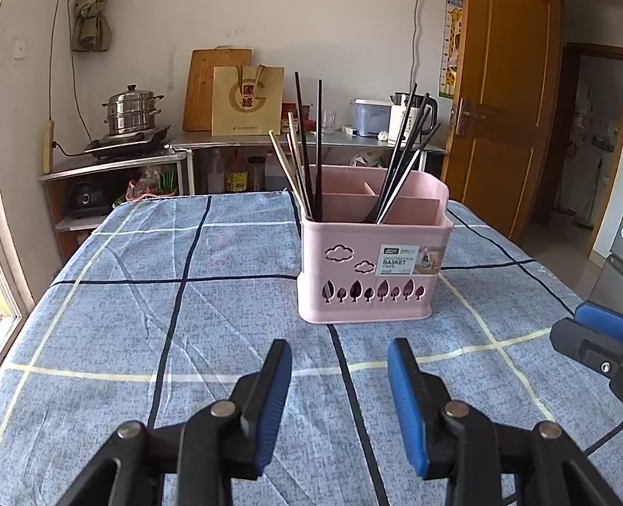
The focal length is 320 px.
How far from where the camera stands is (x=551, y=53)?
1.177 metres

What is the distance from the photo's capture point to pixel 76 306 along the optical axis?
0.309 meters

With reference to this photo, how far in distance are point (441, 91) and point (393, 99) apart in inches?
23.98

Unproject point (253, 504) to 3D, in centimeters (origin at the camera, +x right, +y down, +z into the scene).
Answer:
(-4.1, 15.8, 15.5)

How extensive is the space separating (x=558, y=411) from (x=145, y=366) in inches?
15.01

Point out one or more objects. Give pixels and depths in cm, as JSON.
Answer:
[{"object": "single pink plastic utensil basket", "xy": [369, 267], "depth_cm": 30.0}, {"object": "bench", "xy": [97, 324], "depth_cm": 28.9}, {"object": "table", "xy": [134, 324], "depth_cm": 29.7}]

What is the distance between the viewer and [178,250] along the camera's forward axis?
437mm

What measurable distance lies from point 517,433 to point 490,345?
10.73 inches

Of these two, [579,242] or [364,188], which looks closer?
[364,188]

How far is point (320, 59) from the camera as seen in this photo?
1.451 metres

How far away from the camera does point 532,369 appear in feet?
0.832

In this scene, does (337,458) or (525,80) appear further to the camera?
(525,80)

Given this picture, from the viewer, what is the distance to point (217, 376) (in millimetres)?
251

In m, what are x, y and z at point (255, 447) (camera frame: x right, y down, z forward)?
(-0.015, 0.048, 0.068)

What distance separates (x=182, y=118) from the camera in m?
1.481

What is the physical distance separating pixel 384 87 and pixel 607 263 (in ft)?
4.550

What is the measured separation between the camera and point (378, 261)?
0.975 feet

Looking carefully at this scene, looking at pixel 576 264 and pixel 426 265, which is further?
pixel 576 264
